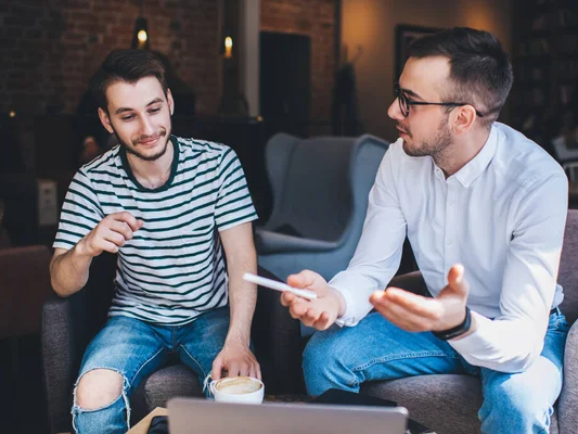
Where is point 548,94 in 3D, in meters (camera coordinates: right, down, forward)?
(3.13, -1.48, 8.19)

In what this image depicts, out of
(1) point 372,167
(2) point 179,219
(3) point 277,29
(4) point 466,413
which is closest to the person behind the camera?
(4) point 466,413

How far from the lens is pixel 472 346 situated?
1.37 meters

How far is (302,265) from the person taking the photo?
10.1ft

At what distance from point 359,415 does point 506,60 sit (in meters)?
1.17

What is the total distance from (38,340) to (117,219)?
7.40 ft

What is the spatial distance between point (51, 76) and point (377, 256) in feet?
17.1

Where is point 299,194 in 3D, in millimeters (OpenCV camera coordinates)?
(58, -119, 3654)

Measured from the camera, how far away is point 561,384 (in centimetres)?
154

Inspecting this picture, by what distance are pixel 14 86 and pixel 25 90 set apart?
98 millimetres

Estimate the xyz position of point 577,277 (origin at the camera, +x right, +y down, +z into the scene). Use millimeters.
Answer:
(826, 172, 1937)

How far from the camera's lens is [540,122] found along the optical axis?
8214 millimetres

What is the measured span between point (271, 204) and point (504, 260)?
260 centimetres

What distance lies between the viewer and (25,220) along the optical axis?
4583mm

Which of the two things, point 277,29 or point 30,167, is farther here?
point 277,29

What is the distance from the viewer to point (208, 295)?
202 centimetres

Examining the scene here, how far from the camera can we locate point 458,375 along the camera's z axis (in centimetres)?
171

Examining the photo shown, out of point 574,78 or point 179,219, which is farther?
point 574,78

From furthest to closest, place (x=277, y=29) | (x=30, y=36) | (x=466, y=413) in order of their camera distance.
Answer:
(x=277, y=29) → (x=30, y=36) → (x=466, y=413)

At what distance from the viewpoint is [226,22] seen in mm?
6678

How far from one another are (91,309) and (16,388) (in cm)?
104

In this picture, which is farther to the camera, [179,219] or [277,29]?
[277,29]

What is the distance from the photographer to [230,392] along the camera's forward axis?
128cm
